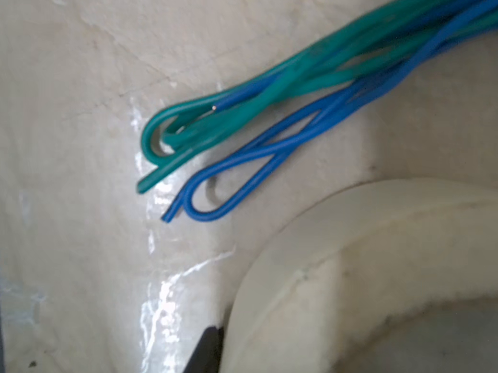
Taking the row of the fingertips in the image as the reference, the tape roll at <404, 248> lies above it.
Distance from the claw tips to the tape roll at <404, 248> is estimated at 5.7cm.
